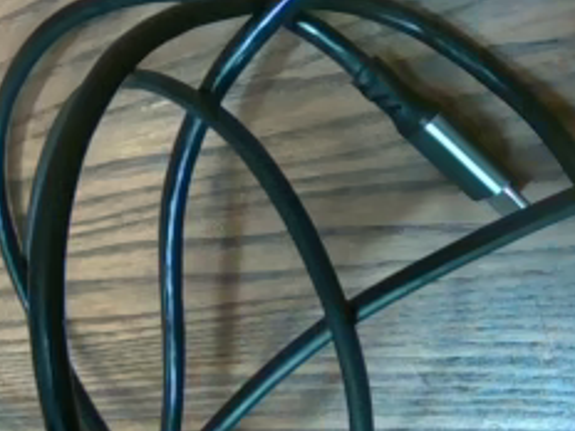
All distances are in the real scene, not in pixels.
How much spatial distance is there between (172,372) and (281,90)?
0.244 ft

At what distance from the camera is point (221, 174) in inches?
7.48

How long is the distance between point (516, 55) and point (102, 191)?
0.338 feet

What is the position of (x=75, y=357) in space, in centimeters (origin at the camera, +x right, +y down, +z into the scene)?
(-6.1, 4.1, 22.5)

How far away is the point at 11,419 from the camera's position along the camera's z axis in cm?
24.4

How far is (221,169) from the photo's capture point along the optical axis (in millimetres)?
189

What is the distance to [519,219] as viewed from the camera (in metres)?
0.150

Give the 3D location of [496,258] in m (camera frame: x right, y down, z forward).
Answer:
(0.045, 0.010, 0.176)

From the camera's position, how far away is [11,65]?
19.1 centimetres

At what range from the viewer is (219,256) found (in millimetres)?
198

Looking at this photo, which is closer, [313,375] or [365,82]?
[365,82]

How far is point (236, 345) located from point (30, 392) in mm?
74

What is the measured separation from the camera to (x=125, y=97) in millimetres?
191

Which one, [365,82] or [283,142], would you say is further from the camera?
[283,142]

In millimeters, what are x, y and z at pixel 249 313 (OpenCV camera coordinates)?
(-10, 25, 201)

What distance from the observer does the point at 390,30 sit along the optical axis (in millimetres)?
167

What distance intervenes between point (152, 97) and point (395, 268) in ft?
0.226

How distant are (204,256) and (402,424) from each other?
0.212 feet

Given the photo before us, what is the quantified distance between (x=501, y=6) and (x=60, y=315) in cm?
10.3

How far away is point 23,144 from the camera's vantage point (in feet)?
0.671
